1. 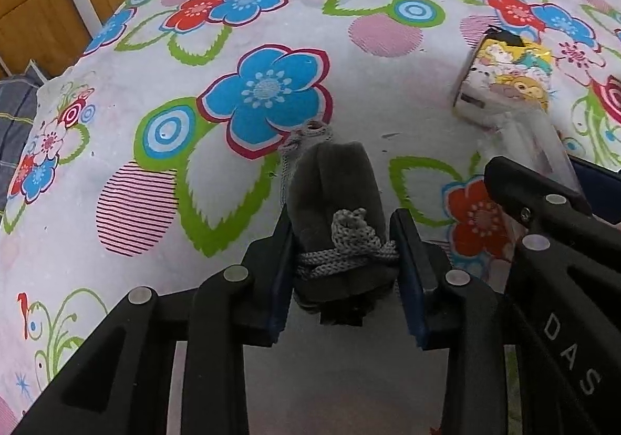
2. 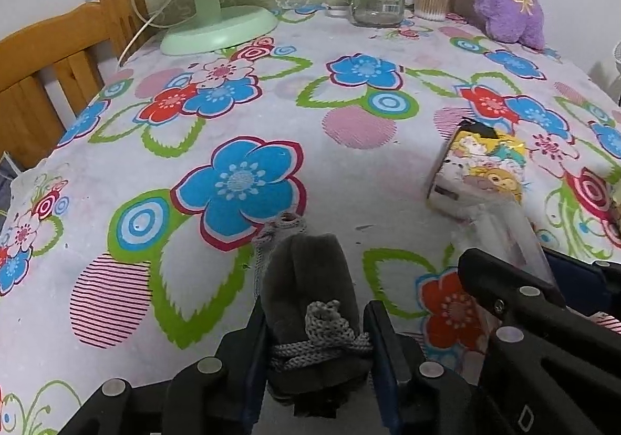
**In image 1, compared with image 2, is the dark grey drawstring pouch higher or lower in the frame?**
higher

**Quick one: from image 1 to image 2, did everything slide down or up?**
down

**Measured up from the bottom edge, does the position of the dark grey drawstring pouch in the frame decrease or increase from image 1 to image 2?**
decrease

